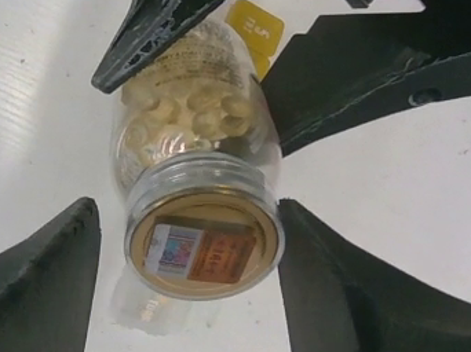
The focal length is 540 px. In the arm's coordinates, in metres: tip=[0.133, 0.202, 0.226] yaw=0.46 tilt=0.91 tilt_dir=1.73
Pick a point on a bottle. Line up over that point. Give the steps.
Bottle: at (196, 147)
Where the gripper would land: (188, 211)
Gap right in the image ≈ -0.001 m
Gap up in the image ≈ 0.018 m
Image right, in the arm's axes = (cos(yaw), sin(yaw)) = (cos(0.46), sin(0.46)) = (0.896, 0.444)
Image up, in the arm's axes = (-sin(yaw), cos(yaw)) = (-0.444, 0.896)
Move = gap right × image right + gap up × image up = -0.001 × (0.896, 0.444) + 0.018 × (-0.444, 0.896) = (-0.009, 0.016) m
Target = tip + move = (0.133, 0.202) + (-0.009, 0.016) = (0.124, 0.218) m
Distance to move = √((-0.009)² + 0.016²) = 0.018 m
Lined up already (within 0.02 m)? 0.018 < 0.02, so yes
